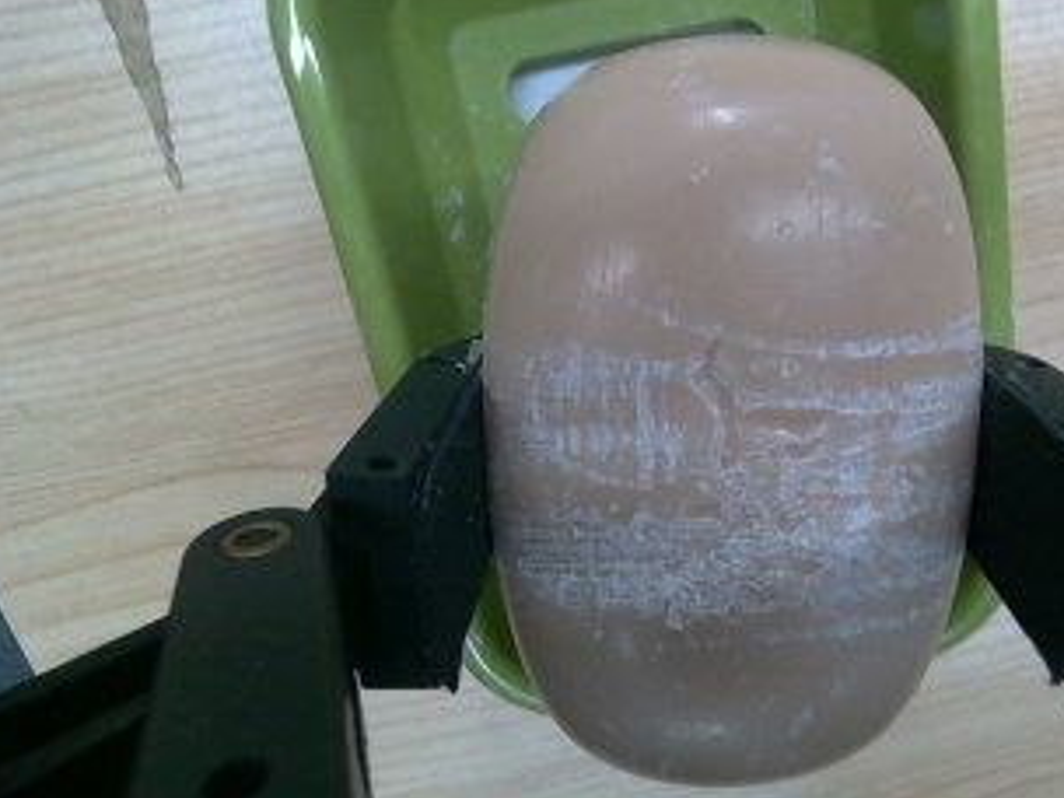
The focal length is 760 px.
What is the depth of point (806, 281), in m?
0.067
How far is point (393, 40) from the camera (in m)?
0.114
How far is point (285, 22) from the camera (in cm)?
9.5
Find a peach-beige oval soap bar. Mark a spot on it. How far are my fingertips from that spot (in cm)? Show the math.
Where the fingertips would meet: at (712, 432), depth ~ 11.4 cm
Peach-beige oval soap bar: at (733, 369), depth ~ 6.8 cm
Ahead = object depth - fingertip depth = 6.8 - 11.4 = -4.6 cm
Right of the fingertips ~ -0.2 cm
Down from the fingertips ~ -0.9 cm
Total distance = sqrt(ahead**2 + right**2 + down**2) = sqrt((-4.6)**2 + (-0.2)**2 + (-0.9)**2) = 4.7 cm
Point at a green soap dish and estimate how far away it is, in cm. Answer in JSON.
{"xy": [421, 43], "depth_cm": 11.8}
